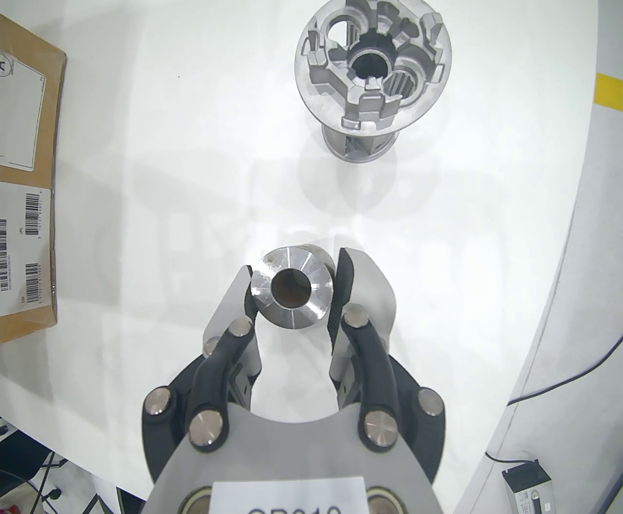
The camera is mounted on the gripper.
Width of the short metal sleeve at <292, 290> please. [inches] It measures about 1.5 inches.
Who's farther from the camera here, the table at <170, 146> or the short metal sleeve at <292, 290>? The table is further.
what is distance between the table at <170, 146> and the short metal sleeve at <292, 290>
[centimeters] Around 13.5 centimeters.
